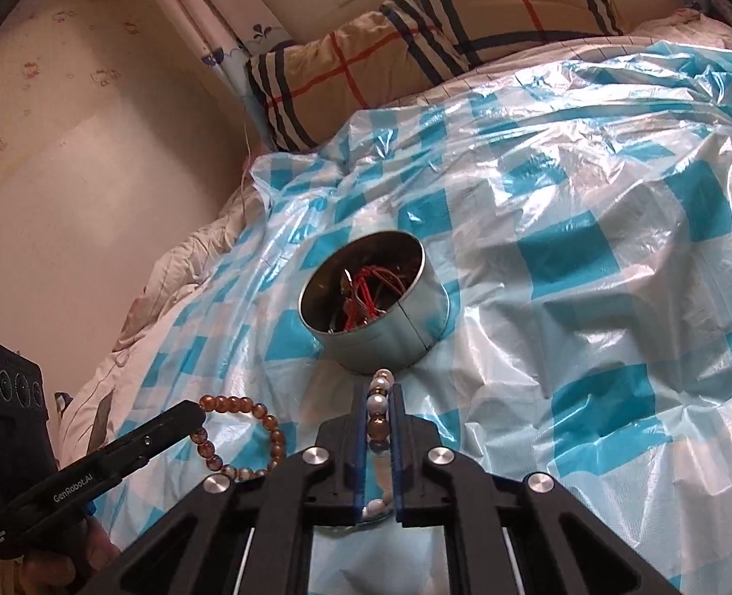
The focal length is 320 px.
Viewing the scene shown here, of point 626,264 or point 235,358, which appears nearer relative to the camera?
point 626,264

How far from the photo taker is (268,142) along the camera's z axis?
0.95m

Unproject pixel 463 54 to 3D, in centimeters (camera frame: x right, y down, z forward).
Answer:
(25.7, -67.6, 65.7)

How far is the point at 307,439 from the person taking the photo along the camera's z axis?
192mm

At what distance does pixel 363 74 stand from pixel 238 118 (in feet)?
2.18

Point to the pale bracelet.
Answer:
(380, 405)

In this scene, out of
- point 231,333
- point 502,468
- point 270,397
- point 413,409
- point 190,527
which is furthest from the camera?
point 231,333

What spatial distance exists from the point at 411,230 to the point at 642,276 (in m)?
0.21

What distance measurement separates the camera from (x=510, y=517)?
0.06 metres

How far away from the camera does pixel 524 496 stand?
57 mm

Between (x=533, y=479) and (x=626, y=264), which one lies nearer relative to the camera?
(x=533, y=479)

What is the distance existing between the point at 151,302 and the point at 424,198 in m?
0.62

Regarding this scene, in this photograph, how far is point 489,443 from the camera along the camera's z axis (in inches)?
5.09

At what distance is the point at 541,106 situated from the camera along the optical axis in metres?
0.35

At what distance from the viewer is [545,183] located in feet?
0.70

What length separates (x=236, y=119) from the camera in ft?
3.68

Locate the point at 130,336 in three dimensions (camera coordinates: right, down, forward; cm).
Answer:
(-52.7, 7.8, 56.5)

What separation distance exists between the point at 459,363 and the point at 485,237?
0.10 metres
